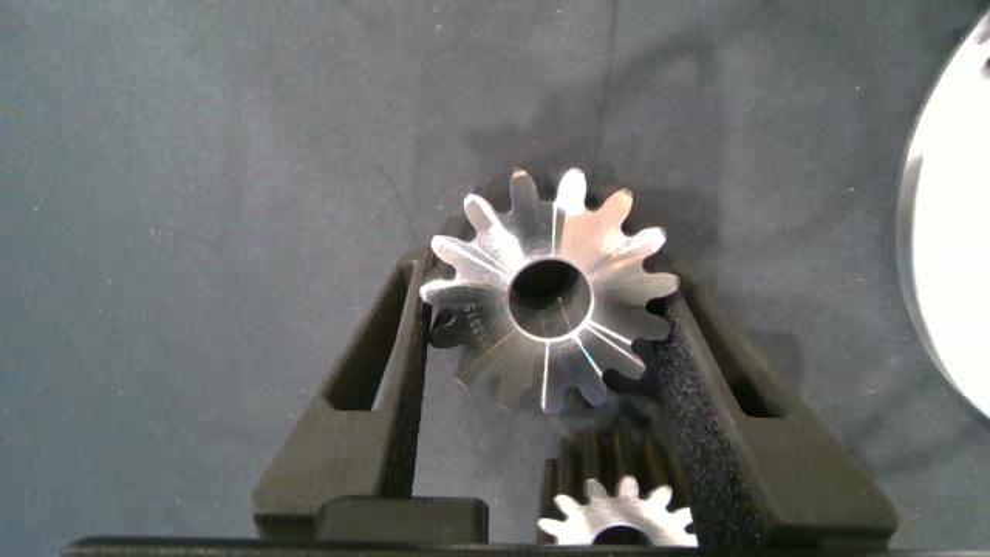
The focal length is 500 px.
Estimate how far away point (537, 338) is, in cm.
10.4
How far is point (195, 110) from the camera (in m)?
0.135
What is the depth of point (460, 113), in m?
0.125
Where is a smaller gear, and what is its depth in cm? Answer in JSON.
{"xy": [610, 511], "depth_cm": 11.6}
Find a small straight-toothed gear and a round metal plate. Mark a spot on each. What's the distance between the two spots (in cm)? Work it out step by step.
Small straight-toothed gear: at (537, 325), depth ≈ 10.9 cm
Round metal plate: at (944, 206), depth ≈ 11.1 cm
Difference in the image plane ≈ 9.4 cm
Depth difference = 11.1 - 10.9 = 0.2 cm
Straight-line distance = √(difference in the image plane² + depth difference²) = √(9.4² + 0.2²) = 9.4 cm
